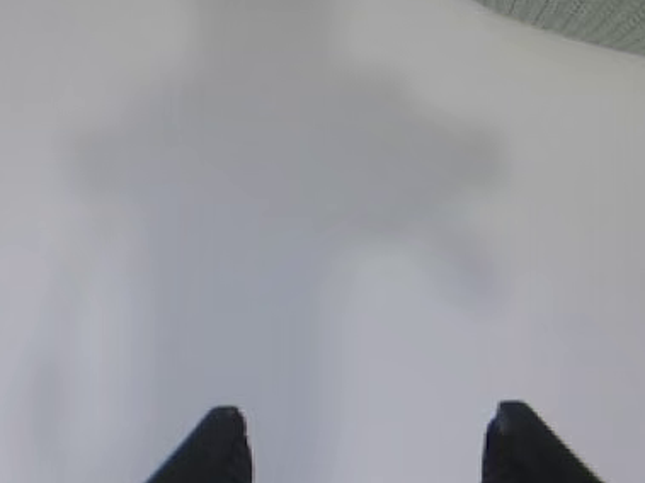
Tell me the distance from the viewpoint to point (359, 335).
A: 0.585 meters B: 0.323 meters
B: 0.323 meters
Tell me how far it is between point (108, 62) and point (359, 335).
A: 0.318 meters B: 0.149 meters
B: 0.149 meters
Checking: how far is point (405, 385) from my camera right now?
A: 0.632 meters B: 0.320 meters
B: 0.320 meters
